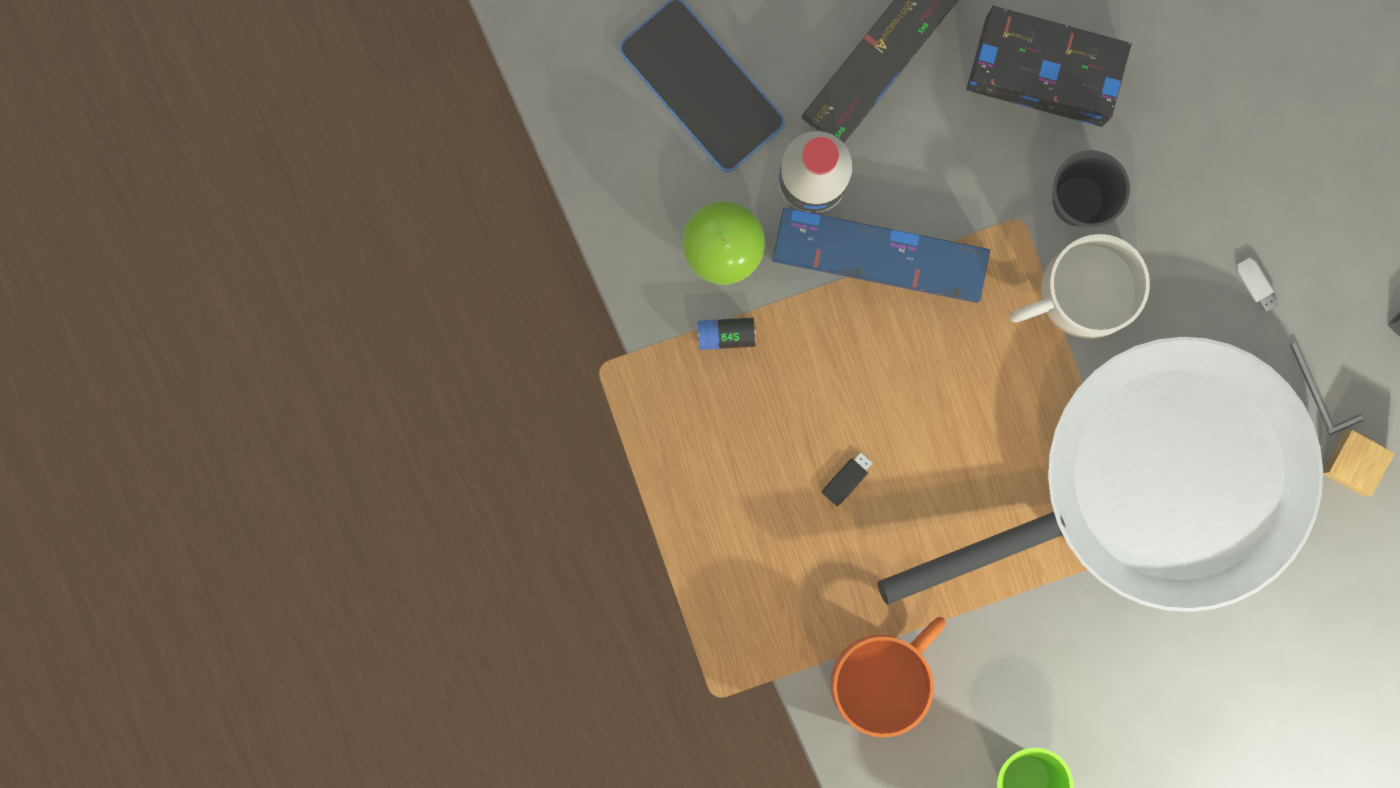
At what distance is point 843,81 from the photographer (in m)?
3.22

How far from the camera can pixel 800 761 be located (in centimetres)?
401.9

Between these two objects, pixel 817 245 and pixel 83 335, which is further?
pixel 83 335

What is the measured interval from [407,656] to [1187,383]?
113.0 centimetres

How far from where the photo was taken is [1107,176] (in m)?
3.19

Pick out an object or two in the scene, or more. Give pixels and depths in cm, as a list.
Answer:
- battery [726,333]: 321.5 cm
- bottle [814,172]: 302.1 cm

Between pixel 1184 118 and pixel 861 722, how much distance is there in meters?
0.61

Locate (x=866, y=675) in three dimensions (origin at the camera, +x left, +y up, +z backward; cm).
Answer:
(-14.7, -24.8, -322.6)

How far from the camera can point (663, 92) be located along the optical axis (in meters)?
3.24

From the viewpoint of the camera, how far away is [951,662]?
3231 millimetres

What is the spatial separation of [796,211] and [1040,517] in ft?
1.12

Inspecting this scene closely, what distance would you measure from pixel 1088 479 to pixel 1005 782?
27.7 cm

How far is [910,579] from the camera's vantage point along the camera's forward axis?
3.16 meters

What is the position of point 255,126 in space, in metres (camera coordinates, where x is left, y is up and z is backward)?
(0.492, 0.296, -4.046)

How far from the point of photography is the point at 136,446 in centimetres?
403.2

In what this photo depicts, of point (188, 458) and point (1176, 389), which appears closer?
point (1176, 389)

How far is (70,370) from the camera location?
4.04 metres
